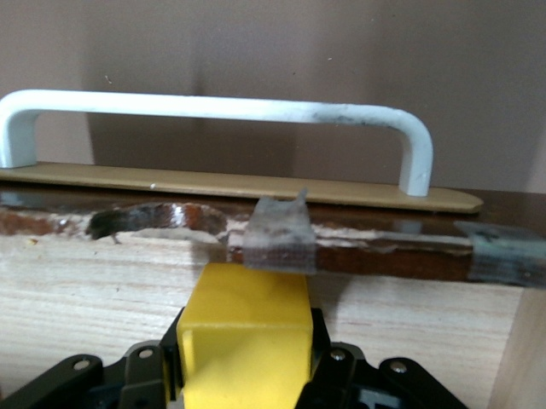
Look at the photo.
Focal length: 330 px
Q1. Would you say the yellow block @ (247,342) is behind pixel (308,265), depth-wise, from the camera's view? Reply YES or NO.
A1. YES

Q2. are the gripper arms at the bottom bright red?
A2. no, they're black

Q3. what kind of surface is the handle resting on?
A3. it's on a worn, dark brown wooden ledge with pale wood below it.

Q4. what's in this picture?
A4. a close-up of a white handle on a tan base, sitting on a worn wooden edge patched with tape, with a yellow block and black gripper parts below.

